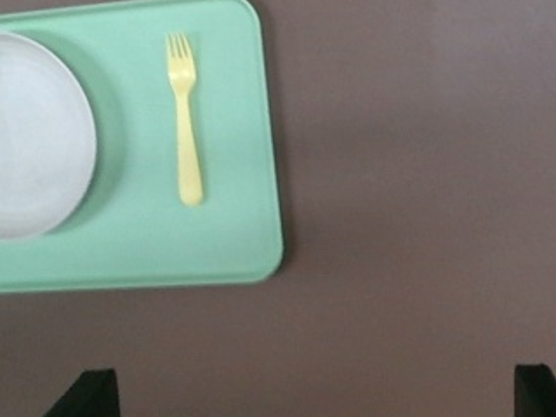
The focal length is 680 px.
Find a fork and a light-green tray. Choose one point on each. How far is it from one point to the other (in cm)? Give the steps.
Fork: pixel (178, 51), depth ~ 61.1 cm
Light-green tray: pixel (132, 237), depth ~ 63.8 cm
Gap in the image plane ~ 18.1 cm
Depth gap = 63.8 - 61.1 = 2.7 cm
Straight-line distance = sqrt(gap in the image plane**2 + depth gap**2) = sqrt(18.1**2 + 2.7**2) = 18.3 cm
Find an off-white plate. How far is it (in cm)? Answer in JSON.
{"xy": [32, 138], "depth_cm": 63.8}
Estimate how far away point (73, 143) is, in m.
0.633
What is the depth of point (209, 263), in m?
0.631
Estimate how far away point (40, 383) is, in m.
0.672
